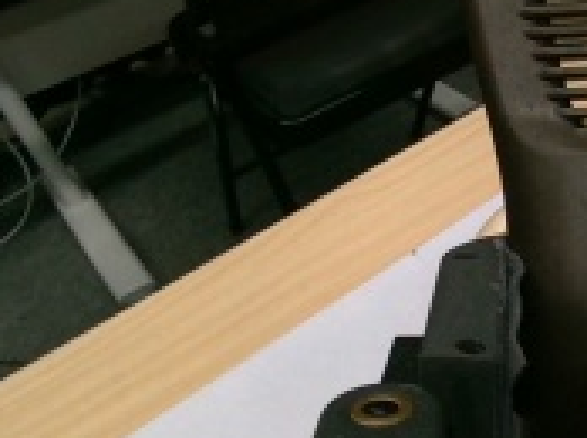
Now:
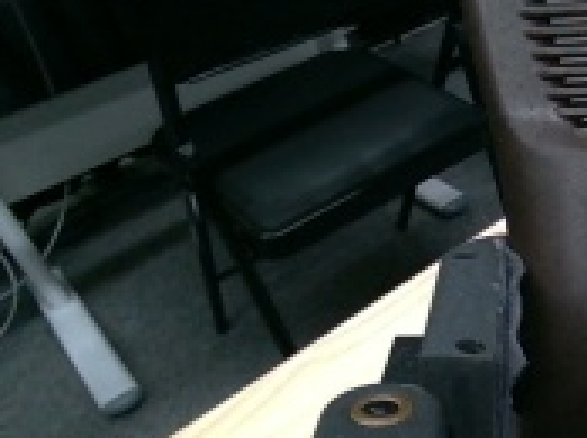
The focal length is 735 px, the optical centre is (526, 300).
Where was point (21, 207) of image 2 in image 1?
[36, 102]
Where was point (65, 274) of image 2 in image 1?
[80, 173]
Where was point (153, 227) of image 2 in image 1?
[166, 130]
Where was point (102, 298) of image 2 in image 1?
[116, 197]
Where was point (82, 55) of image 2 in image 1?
out of view
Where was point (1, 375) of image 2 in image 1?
[19, 269]
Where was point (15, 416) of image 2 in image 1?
[34, 307]
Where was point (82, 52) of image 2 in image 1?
out of view
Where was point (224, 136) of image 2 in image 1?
[242, 24]
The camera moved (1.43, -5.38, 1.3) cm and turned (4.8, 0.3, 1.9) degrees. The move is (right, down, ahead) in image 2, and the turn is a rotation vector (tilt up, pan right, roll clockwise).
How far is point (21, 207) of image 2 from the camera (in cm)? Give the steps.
Match in image 1: (36, 102)
Lens distortion: too large to triangulate
Depth ~ 163.8 cm
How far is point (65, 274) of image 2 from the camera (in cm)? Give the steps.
Match in image 1: (80, 173)
Lens distortion: small
With the camera's turn undone = (80, 173) rotated by (-4.8, -0.3, -1.9) degrees = (76, 250)
Shift in y = 250 - 274 = -24 px
Pixels from centre = 250 - 300 = -50 px
Depth = (focal length * move down - pixels from centre * move ahead) / shift = (735 * (-5.38) - (-50) * 1.3) / (-24) = (-3954.3 - (-65)) / (-24) = -3889.3 / (-24) = 162.1 cm
